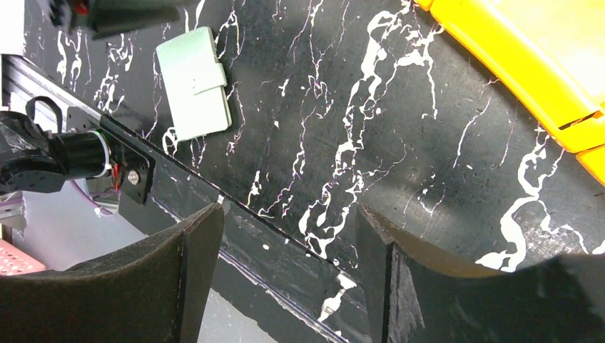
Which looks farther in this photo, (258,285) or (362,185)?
(258,285)

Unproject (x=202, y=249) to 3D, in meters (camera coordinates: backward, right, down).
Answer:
(-0.118, -0.039, 0.028)

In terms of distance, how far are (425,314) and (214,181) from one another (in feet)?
1.017

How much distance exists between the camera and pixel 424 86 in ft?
0.753

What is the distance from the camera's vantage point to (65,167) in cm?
37.1

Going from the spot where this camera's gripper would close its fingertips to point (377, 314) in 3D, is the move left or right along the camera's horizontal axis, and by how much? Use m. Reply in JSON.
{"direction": "right", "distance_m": 0.034}

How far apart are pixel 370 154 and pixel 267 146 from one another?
10.4 cm

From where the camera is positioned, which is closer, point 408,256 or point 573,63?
point 408,256

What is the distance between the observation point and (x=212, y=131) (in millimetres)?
324

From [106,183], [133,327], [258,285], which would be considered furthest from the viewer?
[106,183]

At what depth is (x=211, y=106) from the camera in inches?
12.48

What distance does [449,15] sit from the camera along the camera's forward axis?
7.17 inches

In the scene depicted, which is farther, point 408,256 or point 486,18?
point 486,18

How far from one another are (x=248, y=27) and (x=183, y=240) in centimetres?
25.3

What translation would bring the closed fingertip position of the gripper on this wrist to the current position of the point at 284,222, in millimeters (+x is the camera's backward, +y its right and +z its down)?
(-162, -11, 30)

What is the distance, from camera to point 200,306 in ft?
0.381

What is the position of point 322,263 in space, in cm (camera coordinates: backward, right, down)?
(-29.9, 1.8, 8.5)

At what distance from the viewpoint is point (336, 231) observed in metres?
0.285

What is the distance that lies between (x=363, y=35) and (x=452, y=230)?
16.7 centimetres

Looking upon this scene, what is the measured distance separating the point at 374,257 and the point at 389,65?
0.579 feet

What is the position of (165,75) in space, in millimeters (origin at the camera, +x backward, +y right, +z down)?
(-335, -150, -108)

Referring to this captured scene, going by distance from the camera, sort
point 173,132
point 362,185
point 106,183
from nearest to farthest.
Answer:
point 362,185, point 173,132, point 106,183

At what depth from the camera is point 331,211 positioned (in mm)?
284

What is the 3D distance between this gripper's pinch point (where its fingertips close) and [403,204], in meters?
0.136

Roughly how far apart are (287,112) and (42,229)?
0.604 meters

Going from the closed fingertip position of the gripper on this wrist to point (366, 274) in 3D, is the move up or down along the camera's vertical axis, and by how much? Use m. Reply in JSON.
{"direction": "down", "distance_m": 0.022}

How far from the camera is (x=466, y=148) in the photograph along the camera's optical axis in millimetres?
223
